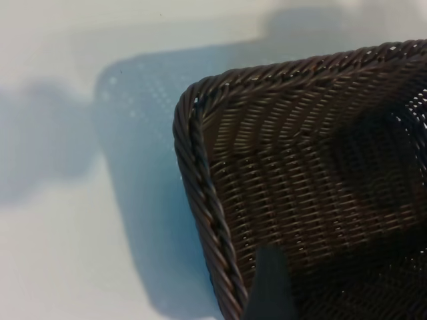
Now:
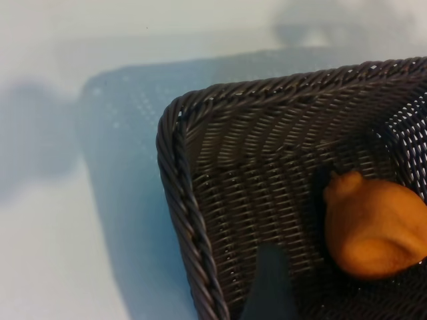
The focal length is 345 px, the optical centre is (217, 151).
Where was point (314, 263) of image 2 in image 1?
[334, 249]
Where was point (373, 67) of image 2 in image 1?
[393, 48]
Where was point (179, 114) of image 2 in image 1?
[195, 100]
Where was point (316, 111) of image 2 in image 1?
[334, 95]
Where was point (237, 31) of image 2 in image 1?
[251, 16]
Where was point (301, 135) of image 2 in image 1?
[319, 119]
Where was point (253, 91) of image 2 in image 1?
[270, 75]
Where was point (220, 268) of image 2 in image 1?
[239, 254]
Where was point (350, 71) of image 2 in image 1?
[369, 52]
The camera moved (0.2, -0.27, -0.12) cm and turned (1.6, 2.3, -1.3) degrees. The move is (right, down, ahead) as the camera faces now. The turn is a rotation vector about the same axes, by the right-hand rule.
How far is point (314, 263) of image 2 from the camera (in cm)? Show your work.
Same point in image 1: (334, 249)
Lens distortion: small
Without the rotation = (334, 249) rotated by (-1.6, -2.3, 1.3) degrees = (317, 261)
Shift in x = 317 − 314 = 3 px, too small to triangulate
Depth ≈ 31.9 cm
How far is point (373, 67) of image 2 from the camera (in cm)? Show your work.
Same point in image 1: (393, 48)
Lens distortion: small
Without the rotation = (393, 48) rotated by (-1.6, -2.3, 1.3) degrees = (377, 64)
Shift in x = 377 − 373 = 4 px, too small to triangulate
Depth ≈ 29.0 cm
